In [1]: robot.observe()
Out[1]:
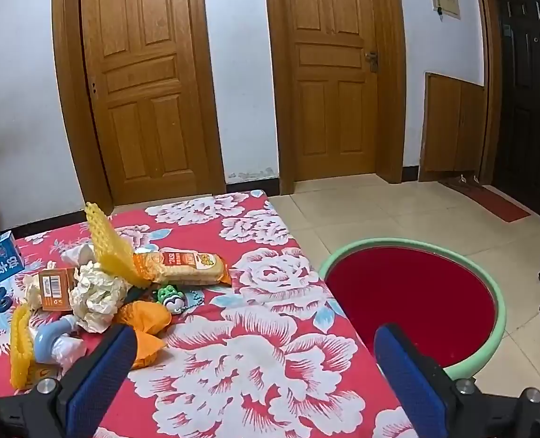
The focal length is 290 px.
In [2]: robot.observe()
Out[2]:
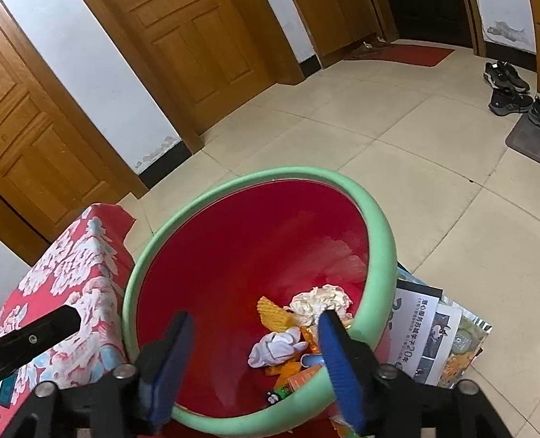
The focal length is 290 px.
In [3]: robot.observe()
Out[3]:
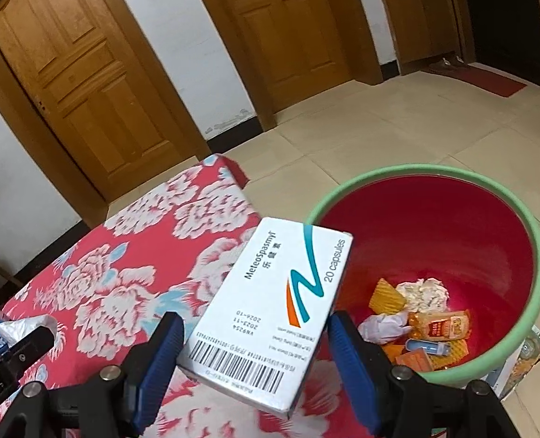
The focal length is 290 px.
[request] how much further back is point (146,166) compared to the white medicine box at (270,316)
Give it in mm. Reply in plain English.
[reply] That's about 1765 millimetres.
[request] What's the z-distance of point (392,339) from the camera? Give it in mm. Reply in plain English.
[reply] It's about 371 millimetres away.
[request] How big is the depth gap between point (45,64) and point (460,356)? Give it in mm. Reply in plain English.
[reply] I'd say 912 millimetres.
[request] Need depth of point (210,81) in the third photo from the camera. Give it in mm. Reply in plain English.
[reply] Roughly 1511 millimetres from the viewpoint.
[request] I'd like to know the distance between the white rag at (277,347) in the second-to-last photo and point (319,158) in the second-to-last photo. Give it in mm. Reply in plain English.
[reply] Just about 964 millimetres.
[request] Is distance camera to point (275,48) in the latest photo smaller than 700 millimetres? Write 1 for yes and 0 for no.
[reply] 0
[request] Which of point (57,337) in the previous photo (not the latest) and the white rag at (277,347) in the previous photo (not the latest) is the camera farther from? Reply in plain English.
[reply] The white rag at (277,347) in the previous photo (not the latest) is farther.
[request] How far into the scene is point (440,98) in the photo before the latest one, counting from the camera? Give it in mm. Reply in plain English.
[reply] Estimated at 1160 millimetres.
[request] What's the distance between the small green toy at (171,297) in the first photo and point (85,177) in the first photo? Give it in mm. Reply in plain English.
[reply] It comes to 1802 millimetres.
